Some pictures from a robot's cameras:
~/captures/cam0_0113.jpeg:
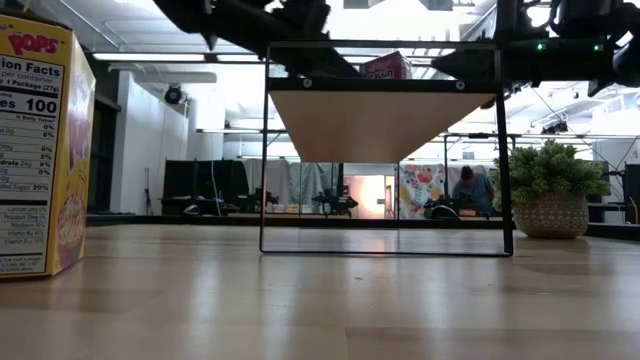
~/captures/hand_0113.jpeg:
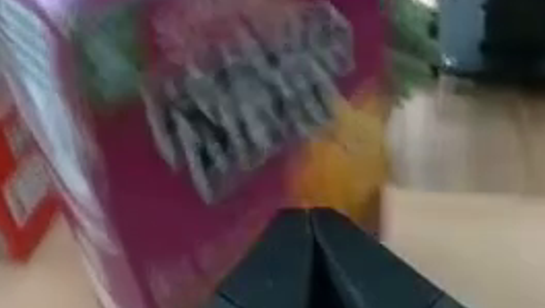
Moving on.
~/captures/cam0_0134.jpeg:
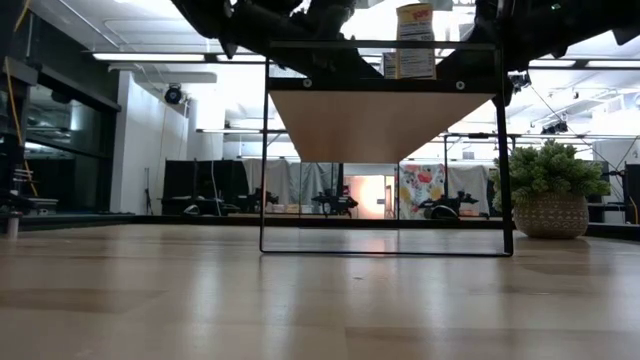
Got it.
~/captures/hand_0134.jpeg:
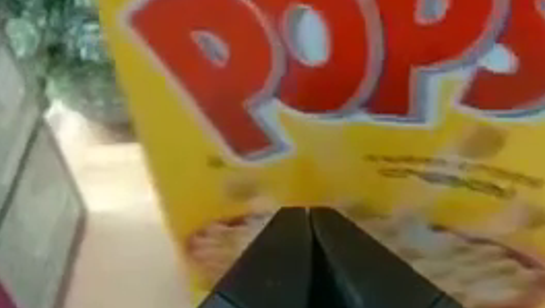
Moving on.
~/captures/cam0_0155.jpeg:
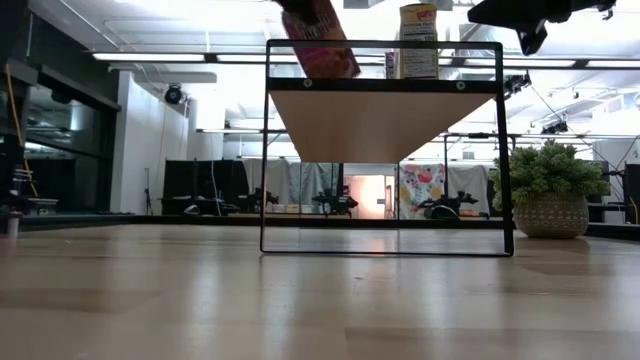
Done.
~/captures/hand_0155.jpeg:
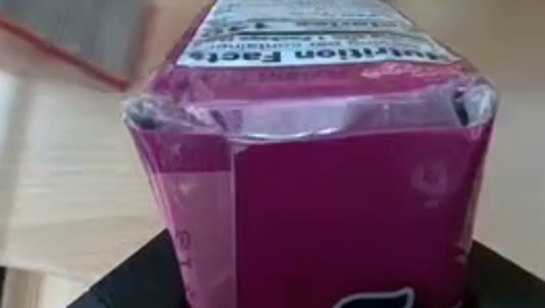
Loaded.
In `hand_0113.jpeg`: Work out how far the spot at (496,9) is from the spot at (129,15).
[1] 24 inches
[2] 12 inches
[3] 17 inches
3

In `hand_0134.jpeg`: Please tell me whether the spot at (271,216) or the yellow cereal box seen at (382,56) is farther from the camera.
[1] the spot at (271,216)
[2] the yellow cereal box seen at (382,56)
1

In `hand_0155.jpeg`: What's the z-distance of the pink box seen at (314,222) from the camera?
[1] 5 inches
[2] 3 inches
2

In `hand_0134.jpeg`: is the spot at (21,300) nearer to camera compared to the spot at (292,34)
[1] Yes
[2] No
2

